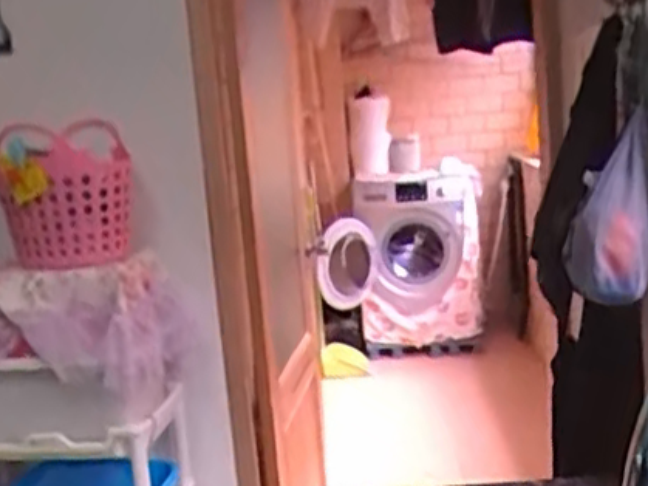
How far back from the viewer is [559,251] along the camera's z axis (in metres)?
1.315

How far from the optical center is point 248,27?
2.397 metres

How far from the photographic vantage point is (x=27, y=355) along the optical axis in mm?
1679

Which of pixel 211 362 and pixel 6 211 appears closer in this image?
pixel 6 211

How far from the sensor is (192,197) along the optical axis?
1.900 meters

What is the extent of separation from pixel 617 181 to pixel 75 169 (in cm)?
95.7

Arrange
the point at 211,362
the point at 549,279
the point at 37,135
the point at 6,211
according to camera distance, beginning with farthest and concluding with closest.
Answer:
1. the point at 211,362
2. the point at 6,211
3. the point at 37,135
4. the point at 549,279

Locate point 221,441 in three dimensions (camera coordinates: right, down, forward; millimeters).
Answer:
(-235, 457, 2046)

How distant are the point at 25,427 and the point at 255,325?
0.534 metres

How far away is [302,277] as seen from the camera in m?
2.501

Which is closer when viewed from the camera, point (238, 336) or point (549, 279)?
point (549, 279)

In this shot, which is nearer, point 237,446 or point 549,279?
point 549,279

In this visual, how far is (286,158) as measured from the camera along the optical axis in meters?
2.398

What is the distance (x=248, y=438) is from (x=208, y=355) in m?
0.240

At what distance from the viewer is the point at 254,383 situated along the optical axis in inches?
82.09

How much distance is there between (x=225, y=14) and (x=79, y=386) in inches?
31.48

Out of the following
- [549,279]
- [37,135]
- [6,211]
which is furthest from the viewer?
[6,211]

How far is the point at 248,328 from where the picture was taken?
196.9 cm

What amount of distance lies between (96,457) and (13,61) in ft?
2.686

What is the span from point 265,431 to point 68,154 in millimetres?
828

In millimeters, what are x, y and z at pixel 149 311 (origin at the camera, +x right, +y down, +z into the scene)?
(-341, 134, 1736)

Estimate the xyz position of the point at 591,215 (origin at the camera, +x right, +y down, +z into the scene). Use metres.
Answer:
(0.405, -0.041, 1.347)

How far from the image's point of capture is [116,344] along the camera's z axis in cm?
161.7
